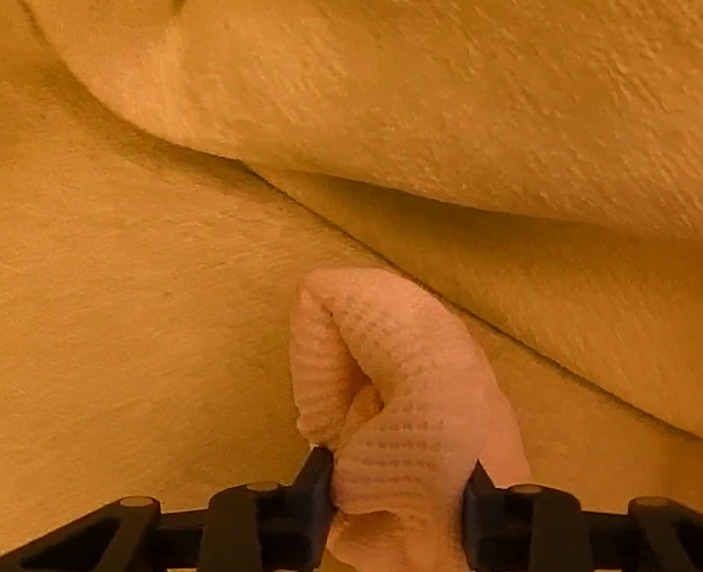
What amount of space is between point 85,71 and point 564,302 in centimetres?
18.9

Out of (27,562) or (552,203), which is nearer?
(27,562)

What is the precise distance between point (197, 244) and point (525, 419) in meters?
0.13

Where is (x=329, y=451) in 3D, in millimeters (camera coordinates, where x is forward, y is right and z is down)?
(144, -6, 42)

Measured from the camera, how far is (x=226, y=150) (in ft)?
0.62

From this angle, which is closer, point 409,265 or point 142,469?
point 142,469

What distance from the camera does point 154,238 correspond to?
201 millimetres

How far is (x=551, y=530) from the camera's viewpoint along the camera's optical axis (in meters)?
0.08

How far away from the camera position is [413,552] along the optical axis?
12.9 centimetres

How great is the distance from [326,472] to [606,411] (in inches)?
5.14

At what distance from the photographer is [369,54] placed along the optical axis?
152 mm

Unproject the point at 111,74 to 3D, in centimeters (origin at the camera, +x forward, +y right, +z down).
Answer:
(18.3, -8.5, -7.5)

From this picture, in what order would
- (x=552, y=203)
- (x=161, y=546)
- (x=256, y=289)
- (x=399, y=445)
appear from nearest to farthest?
(x=161, y=546), (x=399, y=445), (x=552, y=203), (x=256, y=289)

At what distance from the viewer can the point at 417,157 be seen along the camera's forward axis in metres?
0.16

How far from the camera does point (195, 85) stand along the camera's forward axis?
180 millimetres

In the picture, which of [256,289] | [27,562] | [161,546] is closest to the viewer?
[27,562]

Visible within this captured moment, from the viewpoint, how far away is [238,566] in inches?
2.97

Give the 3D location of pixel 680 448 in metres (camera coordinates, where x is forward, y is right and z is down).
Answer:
(0.205, 0.135, 0.066)

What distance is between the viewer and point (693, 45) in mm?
110

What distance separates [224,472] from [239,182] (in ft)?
0.35

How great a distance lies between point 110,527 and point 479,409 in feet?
0.28

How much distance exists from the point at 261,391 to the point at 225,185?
3.17 inches
